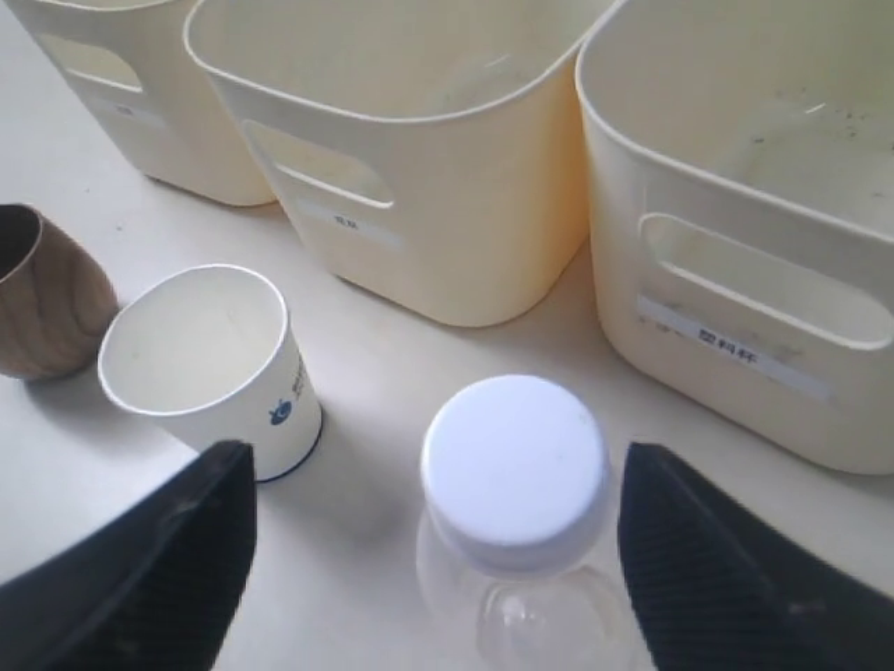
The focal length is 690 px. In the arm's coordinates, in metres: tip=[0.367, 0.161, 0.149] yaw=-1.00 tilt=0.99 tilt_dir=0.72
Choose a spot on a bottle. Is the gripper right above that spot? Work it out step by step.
Bottle: pixel (517, 477)
Where the gripper would land: (459, 521)
Offset right in the picture ~ 0.012 m
Offset up in the picture ~ 0.008 m
Picture right, in the arm's axes = (cos(yaw), sin(yaw)) = (cos(-1.00), sin(-1.00)) = (0.540, -0.841)
Picture up, in the arm's axes = (-sin(yaw), cos(yaw)) = (0.841, 0.540)
Move = offset right * picture right + offset up * picture up = 0.012 * (0.540, -0.841) + 0.008 * (0.841, 0.540) = (0.013, -0.006) m
Target = tip + move = (0.367, 0.161) + (0.013, -0.006) = (0.380, 0.155) m
Distance to move = sqrt(0.013**2 + (-0.006)**2) = 0.014 m
Lined up (within 0.02 m)? 0.014 < 0.02, so yes
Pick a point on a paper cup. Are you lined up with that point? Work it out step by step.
Paper cup: pixel (211, 364)
Where the gripper would land: (459, 521)
Offset right in the picture ~ -0.140 m
Offset up in the picture ~ 0.123 m
Picture right, in the arm's axes = (cos(yaw), sin(yaw)) = (cos(-1.00), sin(-1.00)) = (0.540, -0.841)
Picture up, in the arm's axes = (-sin(yaw), cos(yaw)) = (0.841, 0.540)
Move = offset right * picture right + offset up * picture up = -0.140 * (0.540, -0.841) + 0.123 * (0.841, 0.540) = (0.028, 0.184) m
Target = tip + move = (0.367, 0.161) + (0.028, 0.184) = (0.395, 0.345) m
Distance to move = sqrt(0.028**2 + 0.184**2) = 0.186 m
Lined up (within 0.02 m)? 0.186 >= 0.02, so no
